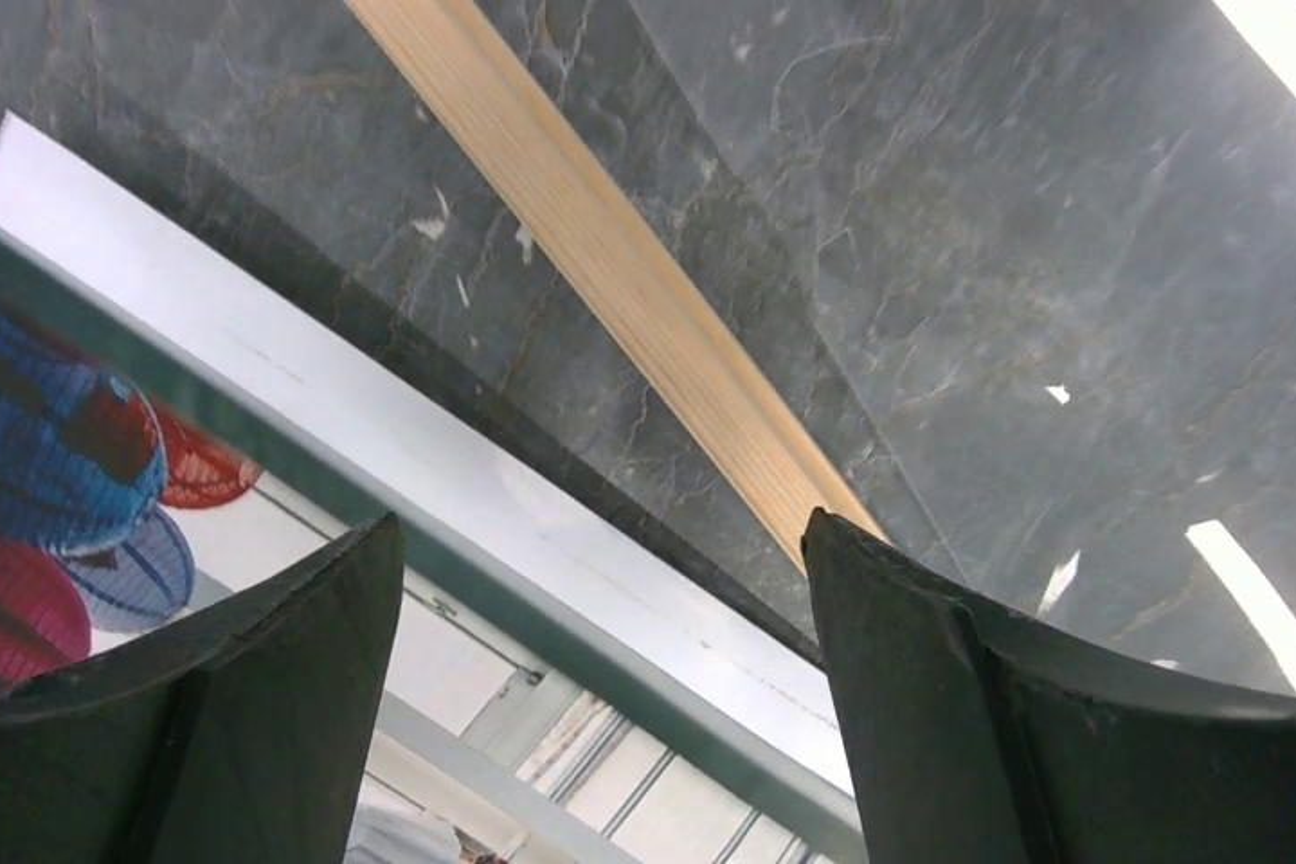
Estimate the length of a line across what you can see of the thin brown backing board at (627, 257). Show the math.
True size ~ 2.3 cm
Edges: (579, 296), (654, 236)
Size in the image = sqrt((654 - 579)**2 + (296 - 236)**2) = 96 px
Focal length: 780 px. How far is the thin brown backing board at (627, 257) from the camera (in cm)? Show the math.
Distance = focal length * true size / size in the image = 780 * 2.3 / 96 = 18.7 cm
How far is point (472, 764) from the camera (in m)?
0.23
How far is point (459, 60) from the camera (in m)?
0.18
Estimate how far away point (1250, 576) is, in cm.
19.9
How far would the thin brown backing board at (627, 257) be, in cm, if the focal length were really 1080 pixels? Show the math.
Distance = focal length * true size / size in the image = 1080 * 2.3 / 96 = 25.9 cm
